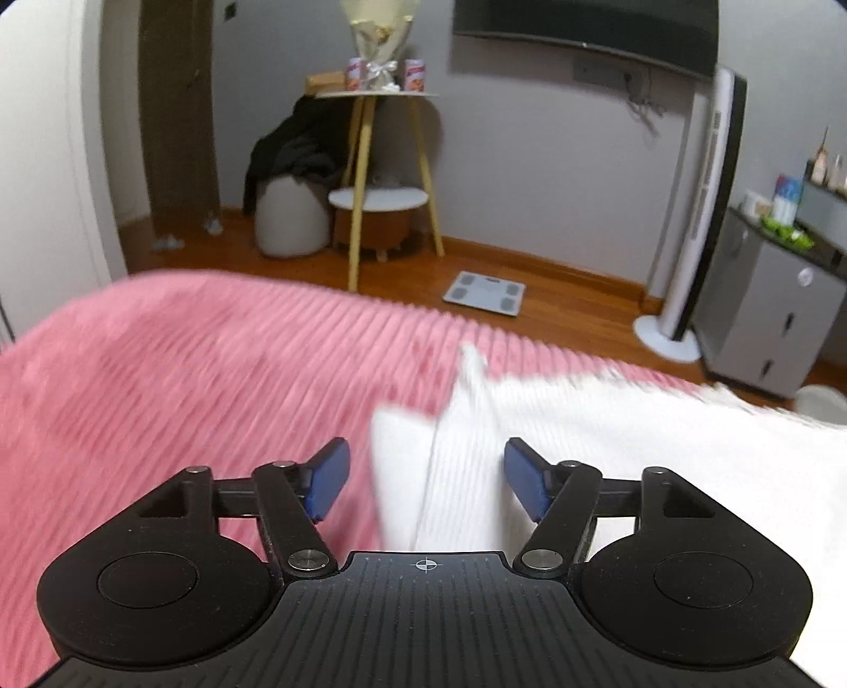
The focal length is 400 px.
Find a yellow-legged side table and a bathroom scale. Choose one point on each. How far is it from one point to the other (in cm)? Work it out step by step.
Yellow-legged side table: at (379, 200), depth ≈ 142.4 cm
Bathroom scale: at (485, 292), depth ≈ 143.5 cm
Offset across the image ≈ 52.8 cm
Depth offset = 143.5 − 142.4 = 1.1 cm
Total distance = √(offset across the image² + depth offset²) = √(52.8² + 1.1²) = 52.8 cm
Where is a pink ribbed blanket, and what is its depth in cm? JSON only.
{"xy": [185, 381], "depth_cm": 25.5}
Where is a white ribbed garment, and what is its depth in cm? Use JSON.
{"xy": [608, 444], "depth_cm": 21.0}
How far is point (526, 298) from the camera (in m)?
1.44
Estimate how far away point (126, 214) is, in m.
2.21
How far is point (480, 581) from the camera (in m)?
0.06
